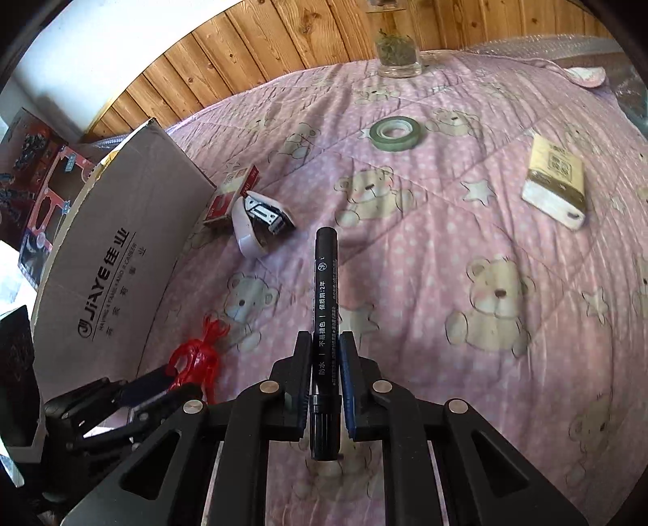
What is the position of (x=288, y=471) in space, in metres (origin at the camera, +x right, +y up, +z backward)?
(-0.022, -0.122, -0.117)

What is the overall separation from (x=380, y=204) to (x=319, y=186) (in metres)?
0.059

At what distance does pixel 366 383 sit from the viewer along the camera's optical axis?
8.4cm

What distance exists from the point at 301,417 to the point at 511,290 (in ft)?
0.438

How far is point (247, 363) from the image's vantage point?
15.8 cm

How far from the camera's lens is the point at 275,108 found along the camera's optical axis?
31.6cm

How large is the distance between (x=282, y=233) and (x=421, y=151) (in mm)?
140

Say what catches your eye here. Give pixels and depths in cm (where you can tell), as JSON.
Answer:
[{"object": "pink bear-print quilt", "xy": [466, 251], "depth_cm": 14.0}, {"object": "glass jar", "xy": [397, 54]}, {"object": "small tissue pack", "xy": [555, 188]}, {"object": "black marker", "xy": [325, 307], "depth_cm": 12.6}]

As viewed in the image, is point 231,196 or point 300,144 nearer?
point 231,196

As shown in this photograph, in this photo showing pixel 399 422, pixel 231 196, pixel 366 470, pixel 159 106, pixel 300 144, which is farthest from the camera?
pixel 159 106

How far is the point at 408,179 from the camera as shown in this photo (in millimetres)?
178

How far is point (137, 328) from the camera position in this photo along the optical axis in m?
0.193

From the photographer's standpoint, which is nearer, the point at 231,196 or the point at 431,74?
the point at 231,196

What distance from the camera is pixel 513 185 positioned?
0.143 meters

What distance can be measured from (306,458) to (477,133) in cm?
29.5

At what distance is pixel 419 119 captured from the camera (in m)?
0.205

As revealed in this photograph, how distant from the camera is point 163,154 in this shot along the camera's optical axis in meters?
0.186

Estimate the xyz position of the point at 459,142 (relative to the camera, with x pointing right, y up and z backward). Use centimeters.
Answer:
(12.2, 11.9, -17.8)
